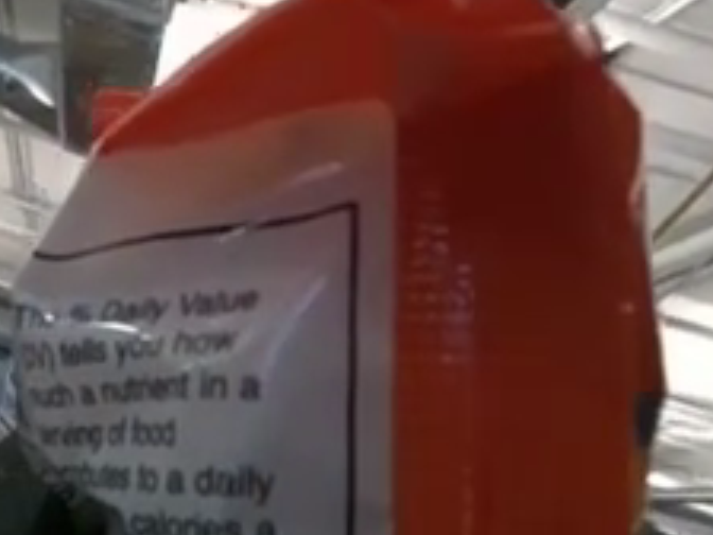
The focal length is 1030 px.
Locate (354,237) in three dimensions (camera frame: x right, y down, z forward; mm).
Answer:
(0, -2, 63)

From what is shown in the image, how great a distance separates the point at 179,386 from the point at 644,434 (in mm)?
29

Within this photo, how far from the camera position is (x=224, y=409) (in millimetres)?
67

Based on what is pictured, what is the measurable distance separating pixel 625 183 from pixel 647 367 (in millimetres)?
11

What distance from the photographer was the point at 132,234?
7.4cm

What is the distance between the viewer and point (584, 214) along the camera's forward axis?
0.208 feet

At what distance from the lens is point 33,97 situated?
3777 millimetres

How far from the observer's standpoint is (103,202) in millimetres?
77

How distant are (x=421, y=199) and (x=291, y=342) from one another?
0.039ft

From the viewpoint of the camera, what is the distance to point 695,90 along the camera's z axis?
382.6cm

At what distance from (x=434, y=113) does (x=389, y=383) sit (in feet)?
0.053

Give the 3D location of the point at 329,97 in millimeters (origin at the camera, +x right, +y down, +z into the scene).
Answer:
(-2, -11, 66)

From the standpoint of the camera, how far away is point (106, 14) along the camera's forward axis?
10.713 ft

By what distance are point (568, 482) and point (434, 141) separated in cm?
2.1

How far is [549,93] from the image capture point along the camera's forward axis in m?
0.064

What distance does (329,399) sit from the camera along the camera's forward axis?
0.207ft

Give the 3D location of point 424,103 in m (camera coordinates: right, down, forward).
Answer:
(0.004, -0.010, 0.063)

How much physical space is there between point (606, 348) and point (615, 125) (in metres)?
0.013
